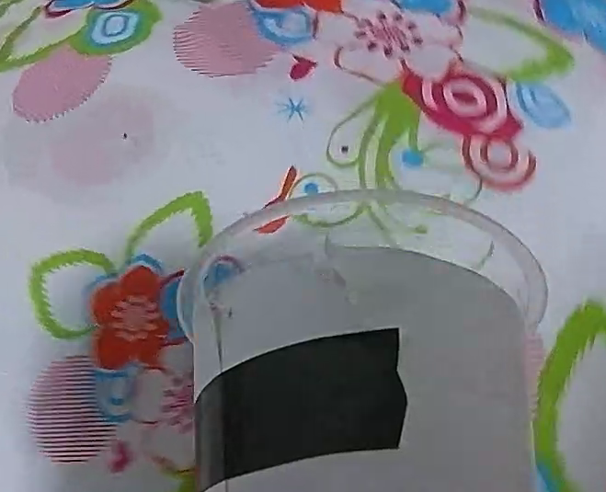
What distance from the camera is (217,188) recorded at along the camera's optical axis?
21.9 cm

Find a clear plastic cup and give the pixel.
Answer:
(360, 472)

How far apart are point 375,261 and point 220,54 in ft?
0.677

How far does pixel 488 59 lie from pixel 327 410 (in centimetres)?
23.0

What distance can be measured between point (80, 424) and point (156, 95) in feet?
0.486

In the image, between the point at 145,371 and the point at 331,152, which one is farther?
the point at 331,152

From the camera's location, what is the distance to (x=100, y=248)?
0.687 feet

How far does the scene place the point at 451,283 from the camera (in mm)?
85

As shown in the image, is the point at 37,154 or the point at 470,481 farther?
the point at 37,154

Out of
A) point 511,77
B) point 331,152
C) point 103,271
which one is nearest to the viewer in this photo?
point 103,271

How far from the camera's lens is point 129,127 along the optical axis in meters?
0.240

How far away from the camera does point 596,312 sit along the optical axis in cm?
18.8

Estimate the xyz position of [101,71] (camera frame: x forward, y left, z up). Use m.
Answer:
(0.262, 0.099, 0.092)

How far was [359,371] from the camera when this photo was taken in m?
0.078

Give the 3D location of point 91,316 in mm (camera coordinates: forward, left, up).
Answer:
(195, 77, -22)

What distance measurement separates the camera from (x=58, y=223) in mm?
217

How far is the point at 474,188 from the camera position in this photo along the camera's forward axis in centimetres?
21.6

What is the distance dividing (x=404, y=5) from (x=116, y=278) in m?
0.197
